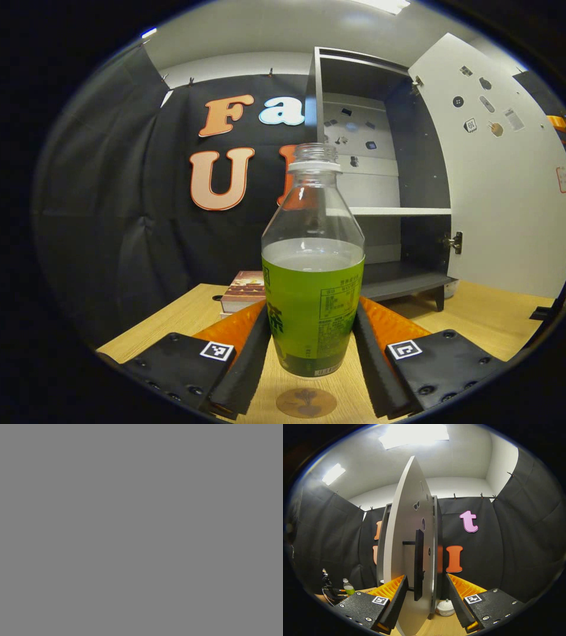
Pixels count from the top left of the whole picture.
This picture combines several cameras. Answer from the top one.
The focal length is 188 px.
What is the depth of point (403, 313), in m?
0.432
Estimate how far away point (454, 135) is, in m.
0.346
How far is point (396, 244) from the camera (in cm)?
64.7
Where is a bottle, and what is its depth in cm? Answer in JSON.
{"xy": [311, 294], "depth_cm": 8.9}
